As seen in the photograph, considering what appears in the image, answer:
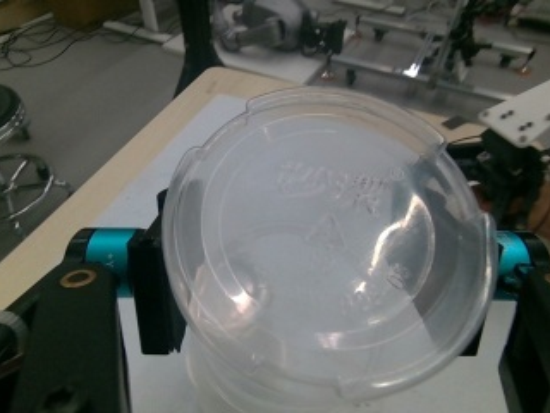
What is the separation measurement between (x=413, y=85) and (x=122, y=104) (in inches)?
56.17

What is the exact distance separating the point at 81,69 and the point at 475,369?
211.9cm

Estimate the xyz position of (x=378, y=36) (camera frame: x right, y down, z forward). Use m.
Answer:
(0.621, -1.015, 2.248)

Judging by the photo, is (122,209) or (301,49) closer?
(122,209)

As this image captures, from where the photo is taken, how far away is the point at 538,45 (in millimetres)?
2105

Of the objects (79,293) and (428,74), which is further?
(428,74)

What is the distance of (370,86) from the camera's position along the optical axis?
1.90 meters

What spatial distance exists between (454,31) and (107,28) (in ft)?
6.35

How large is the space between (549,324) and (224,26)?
7.496 feet

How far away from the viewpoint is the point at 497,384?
1.094 ft

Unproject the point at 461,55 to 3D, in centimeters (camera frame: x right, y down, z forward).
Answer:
(86.5, -69.9, 175.0)

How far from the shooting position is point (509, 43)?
6.794ft

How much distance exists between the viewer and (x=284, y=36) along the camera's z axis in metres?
1.85

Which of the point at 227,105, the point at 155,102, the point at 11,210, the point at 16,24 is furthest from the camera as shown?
the point at 16,24

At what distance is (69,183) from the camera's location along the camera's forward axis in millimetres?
1309

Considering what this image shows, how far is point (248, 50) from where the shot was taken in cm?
203.8

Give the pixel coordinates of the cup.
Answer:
(327, 233)

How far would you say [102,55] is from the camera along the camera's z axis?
1.99 metres
